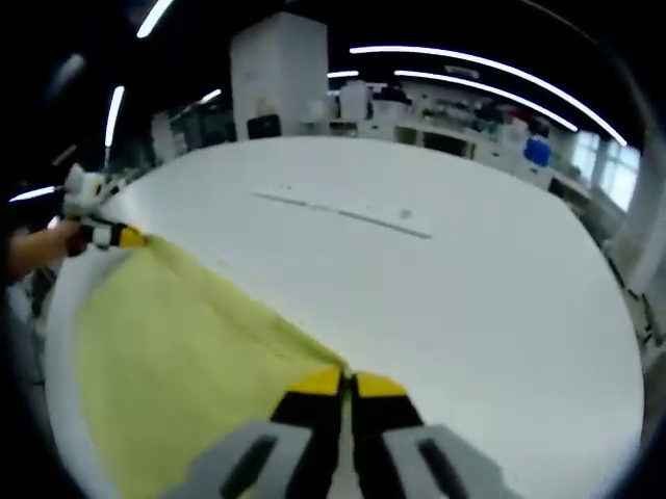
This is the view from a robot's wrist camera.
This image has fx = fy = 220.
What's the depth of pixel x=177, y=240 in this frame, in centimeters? 25.3 cm
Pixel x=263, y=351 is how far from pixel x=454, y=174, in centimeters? 53.6 cm
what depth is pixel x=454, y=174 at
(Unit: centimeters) 45.0 cm
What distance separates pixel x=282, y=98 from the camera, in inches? 79.9 in
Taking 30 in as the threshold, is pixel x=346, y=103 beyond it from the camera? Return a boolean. true
